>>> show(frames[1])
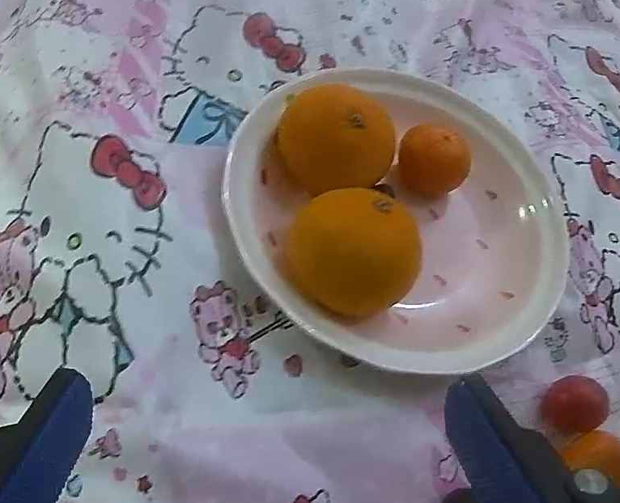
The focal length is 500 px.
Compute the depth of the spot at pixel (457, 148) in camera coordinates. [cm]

27.3 cm

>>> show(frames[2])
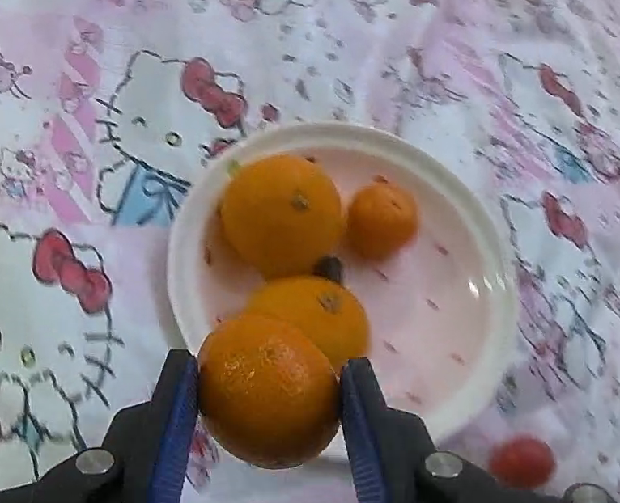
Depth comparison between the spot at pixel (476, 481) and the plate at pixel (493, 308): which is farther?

the plate at pixel (493, 308)

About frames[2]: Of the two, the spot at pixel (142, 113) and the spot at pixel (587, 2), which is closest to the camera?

the spot at pixel (142, 113)

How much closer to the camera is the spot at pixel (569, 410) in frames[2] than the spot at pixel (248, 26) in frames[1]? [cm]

4.5 cm

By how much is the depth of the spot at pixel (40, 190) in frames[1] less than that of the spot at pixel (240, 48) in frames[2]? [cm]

12.2 cm

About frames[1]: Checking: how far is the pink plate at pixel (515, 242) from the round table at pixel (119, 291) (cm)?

22.0 cm

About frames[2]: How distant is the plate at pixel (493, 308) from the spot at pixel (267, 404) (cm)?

20.7 cm

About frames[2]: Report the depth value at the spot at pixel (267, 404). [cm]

11.0 cm

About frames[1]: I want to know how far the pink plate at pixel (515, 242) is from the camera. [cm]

28.1 cm

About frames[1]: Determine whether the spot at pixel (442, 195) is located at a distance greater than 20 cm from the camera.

yes

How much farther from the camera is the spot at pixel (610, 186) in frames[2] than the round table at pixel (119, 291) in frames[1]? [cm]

17.8 cm

